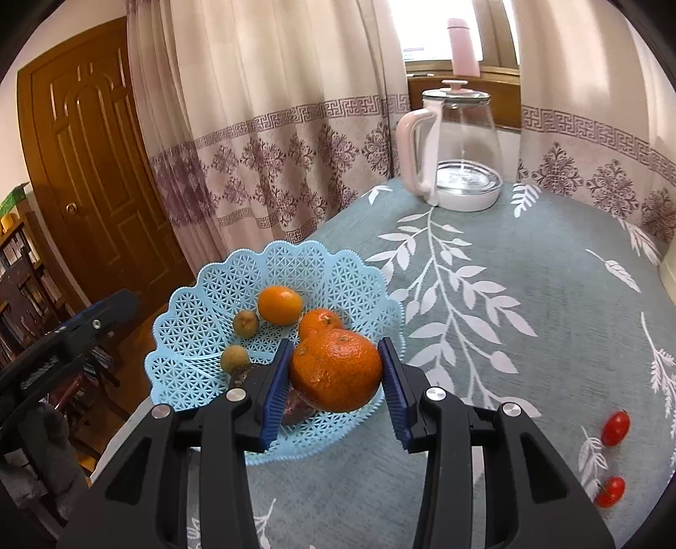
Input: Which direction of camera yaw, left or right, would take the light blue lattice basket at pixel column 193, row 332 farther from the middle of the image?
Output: Right.
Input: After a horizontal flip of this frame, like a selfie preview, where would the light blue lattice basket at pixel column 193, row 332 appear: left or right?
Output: Right.
